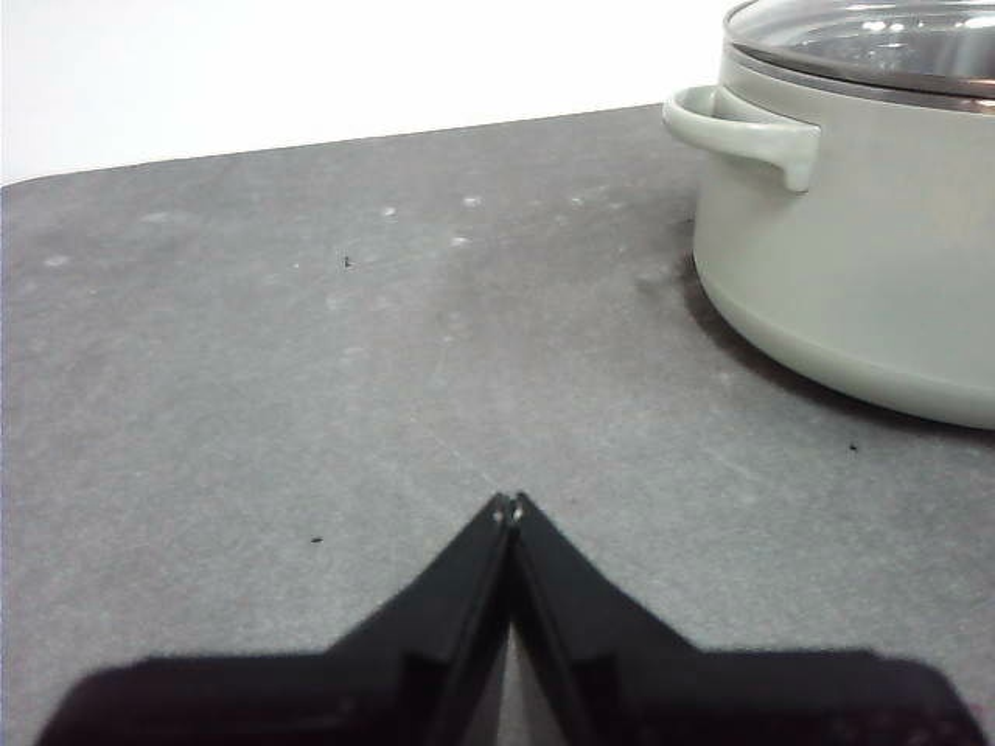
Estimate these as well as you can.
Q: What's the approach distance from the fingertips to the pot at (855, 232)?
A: Approximately 5.8 in.
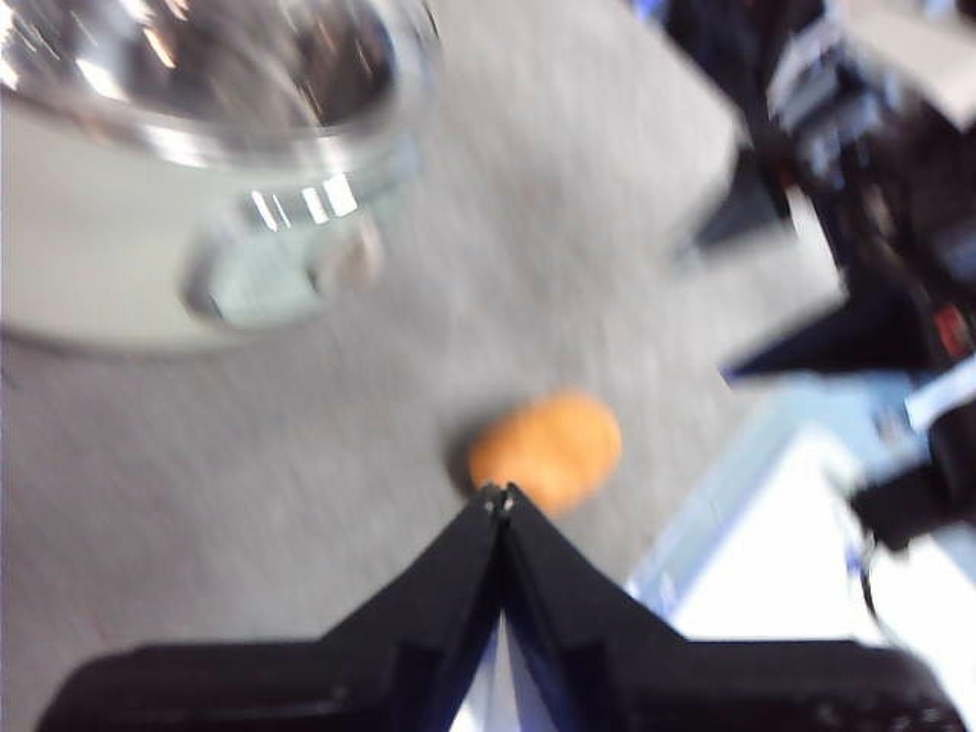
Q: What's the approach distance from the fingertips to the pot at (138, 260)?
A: Approximately 5.2 in.
